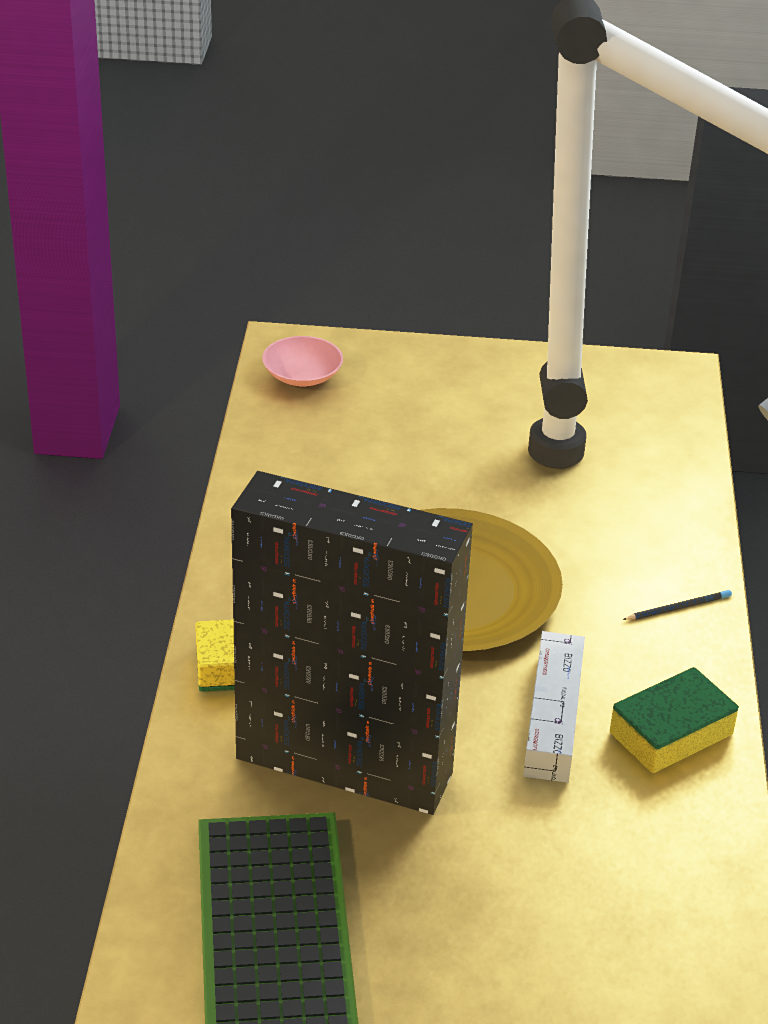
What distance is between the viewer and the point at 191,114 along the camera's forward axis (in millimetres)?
4604

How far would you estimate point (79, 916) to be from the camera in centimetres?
265.0

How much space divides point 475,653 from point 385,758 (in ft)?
0.801

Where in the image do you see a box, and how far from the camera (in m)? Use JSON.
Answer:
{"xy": [554, 707], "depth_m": 1.888}

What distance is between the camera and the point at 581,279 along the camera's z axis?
2123mm

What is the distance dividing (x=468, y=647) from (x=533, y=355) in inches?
23.58

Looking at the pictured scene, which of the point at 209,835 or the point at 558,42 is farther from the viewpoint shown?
the point at 558,42

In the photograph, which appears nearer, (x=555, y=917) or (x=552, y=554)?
(x=555, y=917)

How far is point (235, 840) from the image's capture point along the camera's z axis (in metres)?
1.763

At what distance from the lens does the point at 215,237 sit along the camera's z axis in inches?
163.10

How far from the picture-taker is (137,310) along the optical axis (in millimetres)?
3898

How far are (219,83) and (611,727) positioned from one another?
3.182m

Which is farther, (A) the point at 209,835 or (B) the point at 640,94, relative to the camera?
(B) the point at 640,94

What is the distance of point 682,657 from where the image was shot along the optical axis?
79.12 inches

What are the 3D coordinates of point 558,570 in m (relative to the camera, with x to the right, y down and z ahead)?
(0.192, 0.064, 2.085)

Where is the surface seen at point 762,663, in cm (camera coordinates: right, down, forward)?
(62.3, 24.9, 311.3)

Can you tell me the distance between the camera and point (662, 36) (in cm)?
420.3

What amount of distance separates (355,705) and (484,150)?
294.5 centimetres
